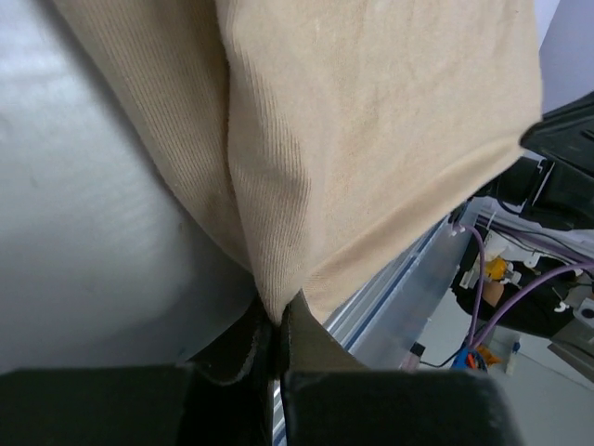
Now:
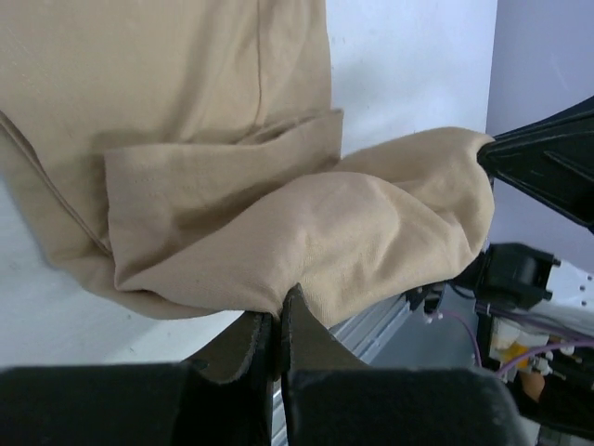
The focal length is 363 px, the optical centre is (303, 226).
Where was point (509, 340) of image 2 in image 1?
[494, 253]
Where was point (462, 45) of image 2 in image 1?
out of view
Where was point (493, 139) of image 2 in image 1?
moved
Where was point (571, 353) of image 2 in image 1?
[533, 266]
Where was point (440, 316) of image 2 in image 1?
[462, 229]
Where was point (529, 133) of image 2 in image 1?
moved
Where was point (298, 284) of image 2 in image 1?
moved
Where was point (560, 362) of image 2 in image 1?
[523, 274]
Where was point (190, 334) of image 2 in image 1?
hidden
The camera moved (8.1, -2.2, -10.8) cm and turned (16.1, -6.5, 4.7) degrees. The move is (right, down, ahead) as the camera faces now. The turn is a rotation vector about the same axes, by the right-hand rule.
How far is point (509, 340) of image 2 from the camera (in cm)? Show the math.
In image 1: (494, 253)
Lens distortion: small
With the camera's turn undone = (494, 253) rotated by (-16.1, 6.5, -4.7) degrees = (570, 346)
Disparity in x = 570 - 509 = 61 px
Pixels from centre = 570 - 303 = 267 px
Depth = (focal length * move right - pixels from centre * move ahead) / disparity = (363 * 8.1 - 267 * (-10.8)) / 61 = (2940.3 - (-2883.6)) / 61 = 5823.9 / 61 = 95.5 cm
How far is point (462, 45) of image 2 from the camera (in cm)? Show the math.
In image 1: out of view, so can't triangulate
Depth by eye ≈ 50.5 cm
